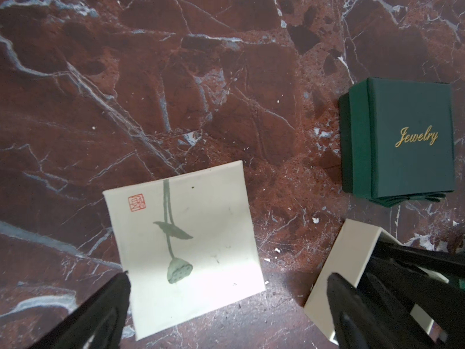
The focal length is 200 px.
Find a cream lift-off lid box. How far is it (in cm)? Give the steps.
Position in the image: (182, 222)
Edge pixels: (172, 177), (203, 313)
Apparent size = sqrt((203 - 172)^2 + (313 - 177)^2) = 139 px
Real size ≈ 8.5 cm
Depth = focal length * real size / apparent size = 200 * 8.5 / 139 = 12.2 cm
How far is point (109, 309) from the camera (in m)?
0.080
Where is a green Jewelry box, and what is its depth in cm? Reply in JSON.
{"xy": [397, 142], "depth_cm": 14.8}
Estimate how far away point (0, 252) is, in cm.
12.1
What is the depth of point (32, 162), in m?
0.126
